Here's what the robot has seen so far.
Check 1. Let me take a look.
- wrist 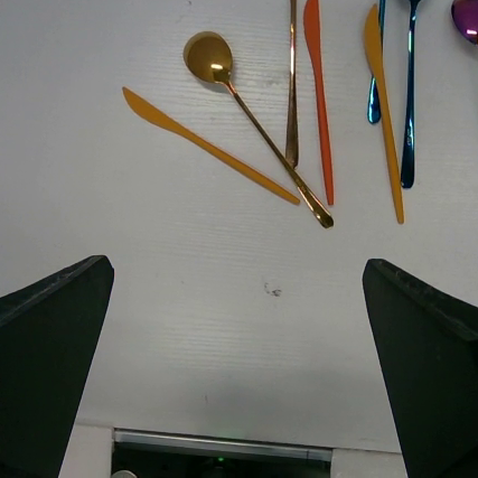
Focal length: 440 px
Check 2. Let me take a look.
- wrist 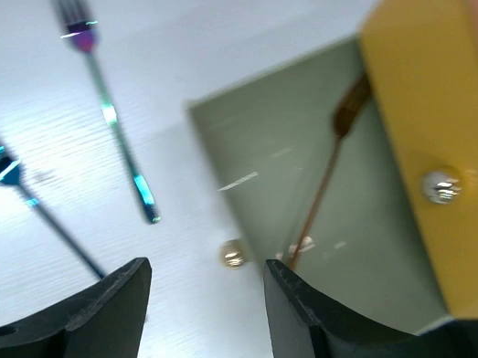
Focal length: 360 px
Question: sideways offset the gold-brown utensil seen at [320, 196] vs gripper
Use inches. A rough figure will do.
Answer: 4 inches to the right

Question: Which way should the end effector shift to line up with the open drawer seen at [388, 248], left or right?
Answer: right

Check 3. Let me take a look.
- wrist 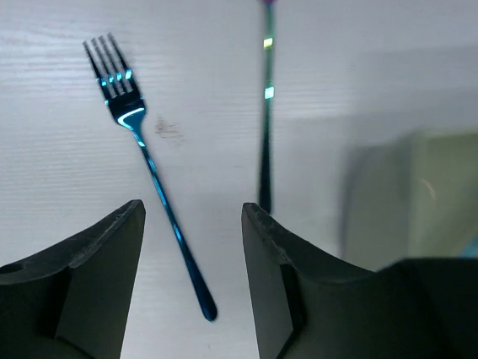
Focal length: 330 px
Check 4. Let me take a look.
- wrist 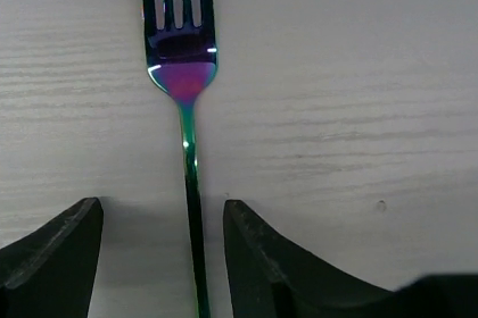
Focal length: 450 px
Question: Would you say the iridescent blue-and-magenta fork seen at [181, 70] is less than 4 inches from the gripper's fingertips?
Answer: yes

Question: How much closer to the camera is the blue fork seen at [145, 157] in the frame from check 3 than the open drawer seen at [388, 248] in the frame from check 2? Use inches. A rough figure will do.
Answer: 5 inches

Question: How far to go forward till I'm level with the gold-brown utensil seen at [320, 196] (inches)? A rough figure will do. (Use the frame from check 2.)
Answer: ~6 inches

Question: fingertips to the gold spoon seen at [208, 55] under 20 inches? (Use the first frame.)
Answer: yes

